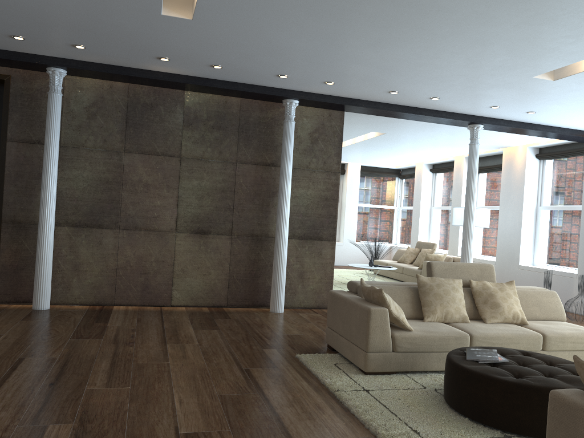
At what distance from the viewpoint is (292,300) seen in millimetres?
7238

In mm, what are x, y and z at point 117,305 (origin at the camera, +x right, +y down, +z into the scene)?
(-2274, 1135, 6602)

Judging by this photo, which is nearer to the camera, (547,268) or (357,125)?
(357,125)

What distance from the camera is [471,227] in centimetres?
767

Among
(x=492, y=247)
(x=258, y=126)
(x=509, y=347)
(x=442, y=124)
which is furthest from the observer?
(x=492, y=247)

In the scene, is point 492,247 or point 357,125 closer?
point 357,125

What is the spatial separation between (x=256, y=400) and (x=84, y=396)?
1.16 m

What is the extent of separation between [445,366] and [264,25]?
127 inches

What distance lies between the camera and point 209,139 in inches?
270

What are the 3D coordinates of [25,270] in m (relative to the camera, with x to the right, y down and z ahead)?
(-3.30, 0.63, 6.28)

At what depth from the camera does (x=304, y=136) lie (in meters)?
7.24

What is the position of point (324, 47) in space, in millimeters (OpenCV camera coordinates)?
(323, -1692, 4976)

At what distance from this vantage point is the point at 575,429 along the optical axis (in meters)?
2.18

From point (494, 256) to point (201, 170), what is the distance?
23.9ft

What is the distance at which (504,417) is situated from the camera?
321cm

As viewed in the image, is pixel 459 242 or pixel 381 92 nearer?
pixel 381 92

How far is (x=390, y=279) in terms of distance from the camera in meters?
11.9

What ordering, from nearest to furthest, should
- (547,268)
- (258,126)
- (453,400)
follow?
(453,400) → (258,126) → (547,268)

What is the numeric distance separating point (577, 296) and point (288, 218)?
5.29 metres

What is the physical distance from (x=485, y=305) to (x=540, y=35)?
2.54 m

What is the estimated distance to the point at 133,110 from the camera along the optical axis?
21.6 feet

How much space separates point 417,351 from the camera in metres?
4.35

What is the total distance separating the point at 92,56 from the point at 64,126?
3.52 feet
